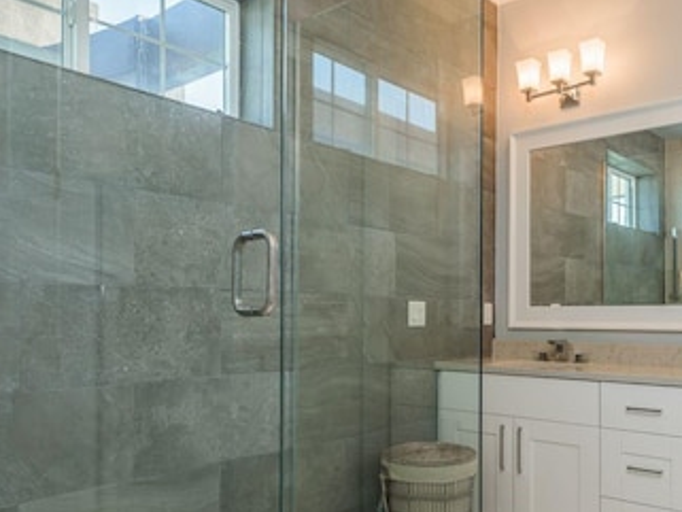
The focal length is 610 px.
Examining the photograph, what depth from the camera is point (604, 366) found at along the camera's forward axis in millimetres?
2563

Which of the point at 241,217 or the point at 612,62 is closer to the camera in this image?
the point at 241,217

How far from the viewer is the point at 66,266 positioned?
1787 millimetres

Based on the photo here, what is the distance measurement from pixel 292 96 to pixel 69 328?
102 centimetres

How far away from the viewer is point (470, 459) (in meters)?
2.15

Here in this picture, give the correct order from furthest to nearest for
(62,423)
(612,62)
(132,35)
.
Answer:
(612,62)
(132,35)
(62,423)

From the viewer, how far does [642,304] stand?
2546 millimetres

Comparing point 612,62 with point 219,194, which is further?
point 612,62

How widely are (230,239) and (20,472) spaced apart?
2.88 ft

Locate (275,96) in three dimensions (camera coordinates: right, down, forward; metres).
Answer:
(-0.21, -0.54, 2.24)

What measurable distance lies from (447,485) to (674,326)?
1.23 meters

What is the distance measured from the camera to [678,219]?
2.48 meters

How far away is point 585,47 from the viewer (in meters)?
2.83

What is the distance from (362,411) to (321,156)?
0.90 metres

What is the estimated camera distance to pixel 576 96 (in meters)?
2.89

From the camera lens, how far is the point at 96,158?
186cm

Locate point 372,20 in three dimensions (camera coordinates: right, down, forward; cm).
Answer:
(14, -86, 236)

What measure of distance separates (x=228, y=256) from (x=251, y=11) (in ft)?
2.83

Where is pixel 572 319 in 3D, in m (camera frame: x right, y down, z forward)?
(1.13, 0.31, 2.79)

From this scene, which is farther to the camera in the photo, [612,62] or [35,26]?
[612,62]

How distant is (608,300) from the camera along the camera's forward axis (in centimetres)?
267

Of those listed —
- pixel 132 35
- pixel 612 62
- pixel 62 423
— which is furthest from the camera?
pixel 612 62

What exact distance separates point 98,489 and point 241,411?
478mm
